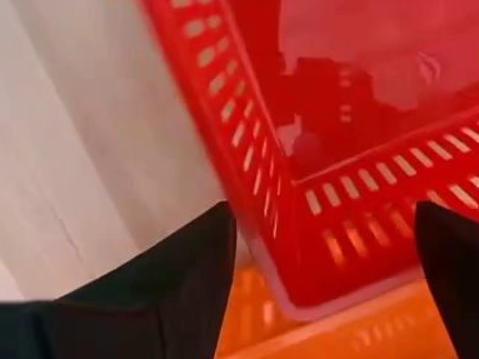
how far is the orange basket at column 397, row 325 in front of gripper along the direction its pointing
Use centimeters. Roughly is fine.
Approximately 4 centimetres.

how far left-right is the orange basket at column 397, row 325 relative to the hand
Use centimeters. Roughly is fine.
Right by 3 centimetres.

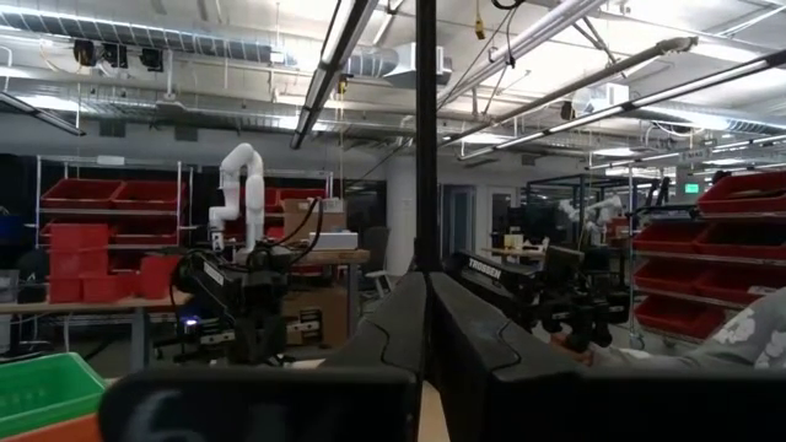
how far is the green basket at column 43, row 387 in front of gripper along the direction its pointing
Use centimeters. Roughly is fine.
Approximately 14 centimetres.

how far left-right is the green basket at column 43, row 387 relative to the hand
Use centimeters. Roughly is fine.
Left by 28 centimetres.

